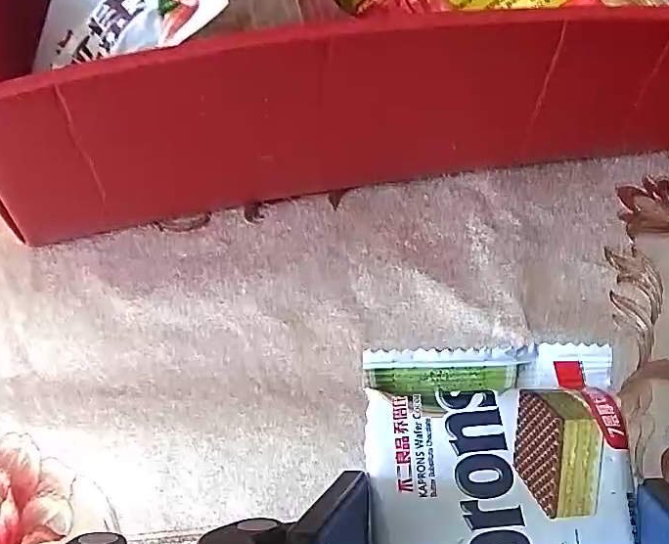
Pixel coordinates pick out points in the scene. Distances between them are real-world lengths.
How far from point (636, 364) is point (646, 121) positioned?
83 mm

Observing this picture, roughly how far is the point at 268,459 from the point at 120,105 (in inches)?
4.00

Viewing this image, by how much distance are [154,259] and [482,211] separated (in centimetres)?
10.6

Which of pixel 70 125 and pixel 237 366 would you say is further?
pixel 237 366

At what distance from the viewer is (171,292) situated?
0.221 meters

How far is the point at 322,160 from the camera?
0.221 m

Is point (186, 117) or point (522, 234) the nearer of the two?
point (186, 117)

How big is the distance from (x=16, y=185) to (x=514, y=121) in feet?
0.498

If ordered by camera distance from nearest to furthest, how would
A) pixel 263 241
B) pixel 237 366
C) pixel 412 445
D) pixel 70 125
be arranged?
pixel 412 445 < pixel 70 125 < pixel 237 366 < pixel 263 241

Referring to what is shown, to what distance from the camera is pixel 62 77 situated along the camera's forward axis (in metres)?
0.174

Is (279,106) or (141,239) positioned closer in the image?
(279,106)

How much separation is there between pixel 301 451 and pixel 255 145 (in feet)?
0.283

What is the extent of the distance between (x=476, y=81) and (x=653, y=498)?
126 millimetres

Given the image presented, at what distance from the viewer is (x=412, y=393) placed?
0.156m

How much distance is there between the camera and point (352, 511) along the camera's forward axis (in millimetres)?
131

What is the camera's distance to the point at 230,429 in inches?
7.85

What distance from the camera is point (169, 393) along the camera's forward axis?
20.5 centimetres

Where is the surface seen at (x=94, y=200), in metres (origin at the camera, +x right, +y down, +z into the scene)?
(-0.074, -0.022, 0.215)

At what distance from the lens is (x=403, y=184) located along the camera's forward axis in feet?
0.781

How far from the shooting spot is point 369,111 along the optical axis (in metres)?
0.204

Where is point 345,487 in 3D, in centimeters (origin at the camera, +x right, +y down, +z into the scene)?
(0.1, 4.1, 13.6)

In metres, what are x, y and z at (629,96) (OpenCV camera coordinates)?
(0.090, -0.057, 0.212)

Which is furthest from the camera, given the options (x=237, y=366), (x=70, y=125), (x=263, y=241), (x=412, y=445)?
(x=263, y=241)
